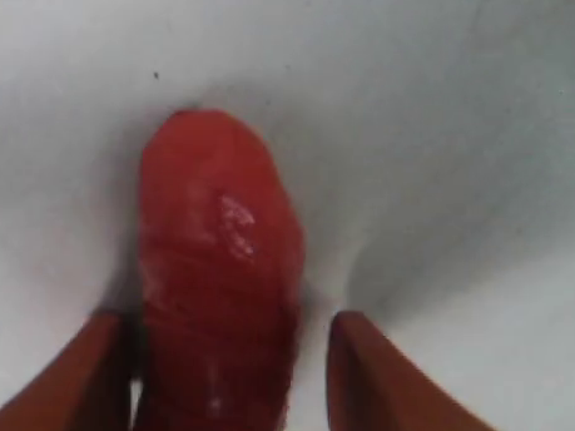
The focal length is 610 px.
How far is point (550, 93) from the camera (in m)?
0.12
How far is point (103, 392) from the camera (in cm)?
10.4
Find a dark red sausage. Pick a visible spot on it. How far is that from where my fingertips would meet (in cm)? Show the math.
Where the fingertips would meet: at (230, 362), depth ≈ 12.0 cm
Dark red sausage: at (221, 264), depth ≈ 9.8 cm
Ahead = object depth - fingertip depth = 9.8 - 12.0 = -2.2 cm
Right of the fingertips ≈ -0.2 cm
Down from the fingertips ≈ -2.1 cm
Straight-line distance = √(ahead² + right² + down²) = √((-2.2)² + (-0.2)² + (-2.1)²) = 3.0 cm
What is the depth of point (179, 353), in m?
0.10
